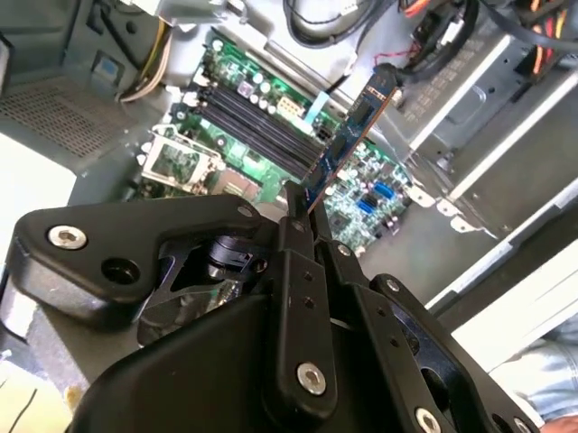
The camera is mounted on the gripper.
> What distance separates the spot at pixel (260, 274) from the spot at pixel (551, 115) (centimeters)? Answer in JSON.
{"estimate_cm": 28.0}
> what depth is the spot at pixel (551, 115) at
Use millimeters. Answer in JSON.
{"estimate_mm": 269}
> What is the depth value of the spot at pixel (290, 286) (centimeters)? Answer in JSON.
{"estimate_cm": 8.5}
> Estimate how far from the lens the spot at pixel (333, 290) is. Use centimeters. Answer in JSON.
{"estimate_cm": 10.7}
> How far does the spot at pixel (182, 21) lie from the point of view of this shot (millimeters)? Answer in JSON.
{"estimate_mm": 193}
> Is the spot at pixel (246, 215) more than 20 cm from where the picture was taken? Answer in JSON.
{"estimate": false}
